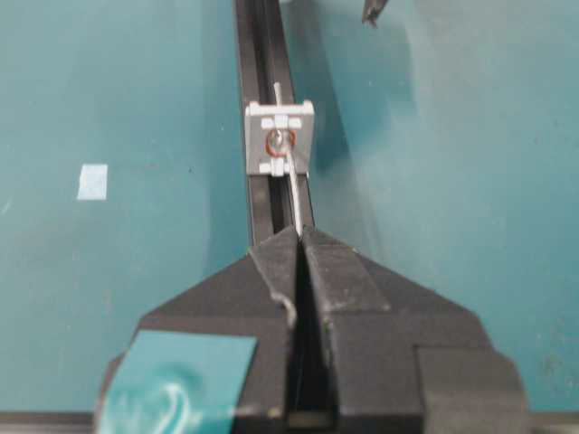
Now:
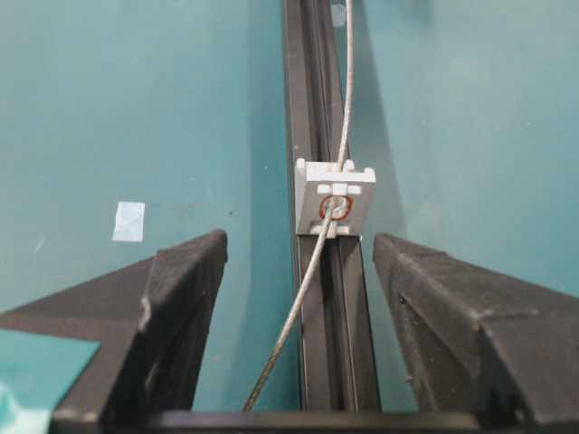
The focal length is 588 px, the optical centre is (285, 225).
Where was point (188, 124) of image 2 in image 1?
[146, 93]
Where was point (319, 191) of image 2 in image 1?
[263, 125]
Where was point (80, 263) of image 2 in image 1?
[46, 221]
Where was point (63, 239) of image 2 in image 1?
[30, 200]
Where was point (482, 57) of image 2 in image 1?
[424, 24]
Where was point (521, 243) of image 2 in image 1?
[463, 186]
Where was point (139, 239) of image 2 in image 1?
[103, 196]
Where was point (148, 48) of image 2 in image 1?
[106, 27]
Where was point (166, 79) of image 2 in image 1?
[123, 54]
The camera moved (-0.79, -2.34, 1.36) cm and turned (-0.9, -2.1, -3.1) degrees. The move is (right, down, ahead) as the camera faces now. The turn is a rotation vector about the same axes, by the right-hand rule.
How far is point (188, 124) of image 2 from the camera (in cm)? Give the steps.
Same point in image 1: (146, 93)
Lens distortion: small
Corrected for the turn = (146, 93) rotated by (0.9, 2.1, 3.1) degrees = (176, 78)
Parallax in y = 78 - 124 = -46 px
Pixels from centre = 78 - 225 = -147 px
Depth = (focal length · move down - pixels from centre · move ahead) / parallax = (588 · (-2.34) - (-147) · 1.36) / (-46) = (-1375.92 - (-199.92)) / (-46) = -1176 / (-46) = 25.6 cm
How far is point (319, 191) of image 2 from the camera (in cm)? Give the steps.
Same point in image 1: (263, 125)
Lens distortion: small
Corrected for the turn = (263, 125) rotated by (0.9, 2.1, 3.1) degrees = (290, 115)
Parallax in y = 115 - 191 = -76 px
Pixels from centre = 115 - 225 = -110 px
Depth = (focal length · move down - pixels from centre · move ahead) / parallax = (588 · (-2.34) - (-110) · 1.36) / (-76) = (-1375.92 - (-149.6)) / (-76) = -1226.32 / (-76) = 16.1 cm
